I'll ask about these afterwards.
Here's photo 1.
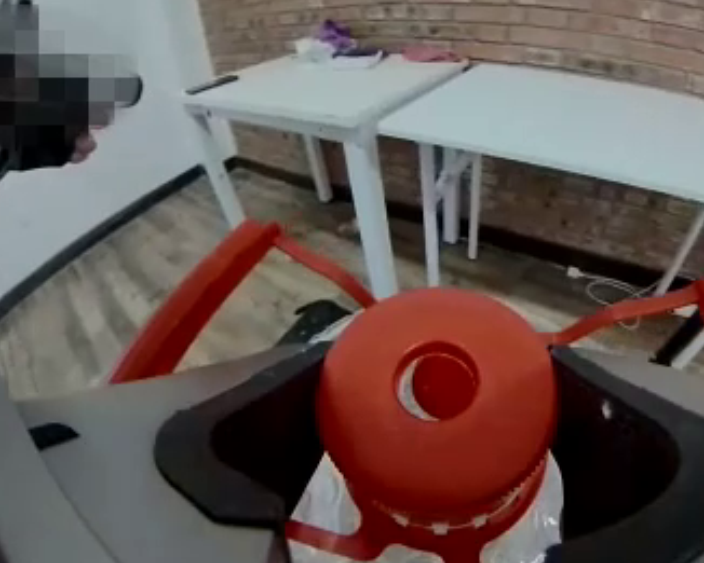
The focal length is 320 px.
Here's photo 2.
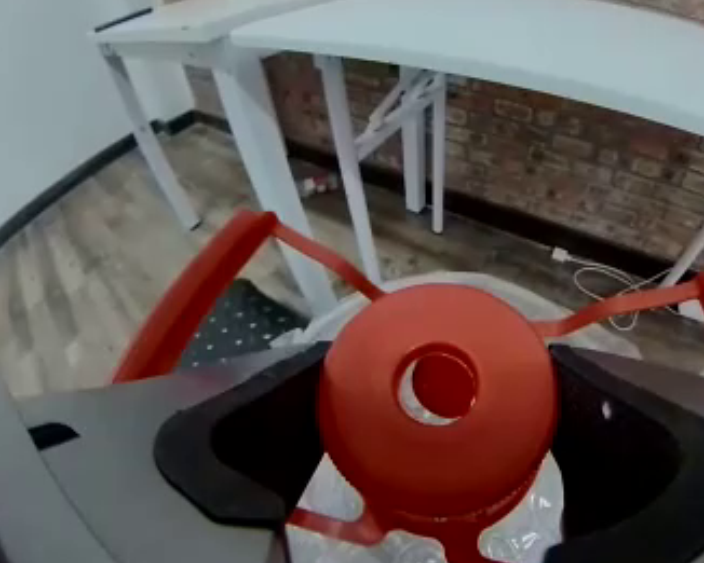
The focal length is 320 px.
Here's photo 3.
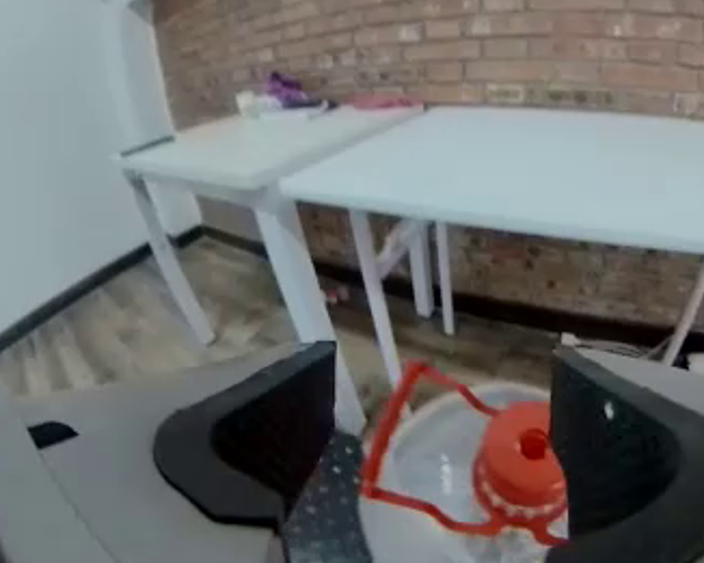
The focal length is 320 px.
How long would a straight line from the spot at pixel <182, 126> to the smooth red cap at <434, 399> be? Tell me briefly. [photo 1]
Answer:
I'd say 2.26m.
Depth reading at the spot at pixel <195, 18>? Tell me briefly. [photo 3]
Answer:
Roughly 1.16m.
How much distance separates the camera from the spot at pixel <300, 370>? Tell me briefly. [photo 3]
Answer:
0.08m.
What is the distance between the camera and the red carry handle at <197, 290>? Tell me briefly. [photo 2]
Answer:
Roughly 0.12m from the viewpoint.
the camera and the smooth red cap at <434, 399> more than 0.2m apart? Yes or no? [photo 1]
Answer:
No.
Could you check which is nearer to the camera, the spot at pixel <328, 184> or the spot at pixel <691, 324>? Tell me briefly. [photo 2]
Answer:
The spot at pixel <691, 324> is closer.
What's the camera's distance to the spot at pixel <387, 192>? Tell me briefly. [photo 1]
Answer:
I'd estimate 1.45m.
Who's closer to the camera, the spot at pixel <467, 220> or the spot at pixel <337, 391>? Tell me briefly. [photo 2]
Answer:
The spot at pixel <337, 391> is nearer.
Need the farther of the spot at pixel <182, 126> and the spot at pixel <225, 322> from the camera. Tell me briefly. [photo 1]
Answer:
My answer is the spot at pixel <182, 126>.
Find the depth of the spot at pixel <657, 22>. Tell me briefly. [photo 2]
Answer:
Looks like 0.24m.
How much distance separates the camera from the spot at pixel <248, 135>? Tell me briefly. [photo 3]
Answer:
It's 0.77m away.
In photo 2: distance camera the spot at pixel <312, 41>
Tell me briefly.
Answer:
The depth is 0.24m.
